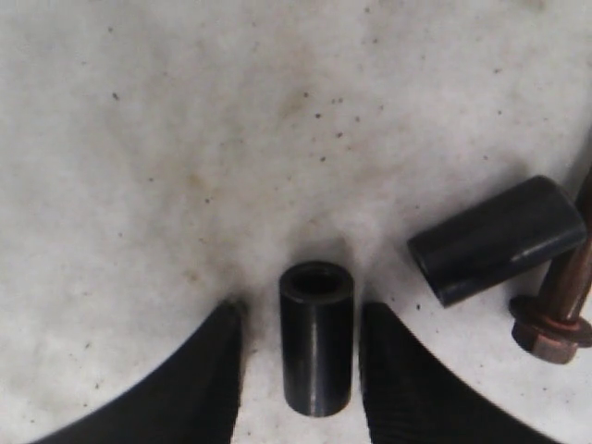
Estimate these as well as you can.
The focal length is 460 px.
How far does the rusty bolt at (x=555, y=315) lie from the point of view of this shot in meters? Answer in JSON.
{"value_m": 0.112}
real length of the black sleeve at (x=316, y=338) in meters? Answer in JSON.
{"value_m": 0.038}
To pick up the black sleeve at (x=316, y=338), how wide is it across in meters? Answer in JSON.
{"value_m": 0.017}
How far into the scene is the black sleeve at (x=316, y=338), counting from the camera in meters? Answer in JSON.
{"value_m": 0.103}
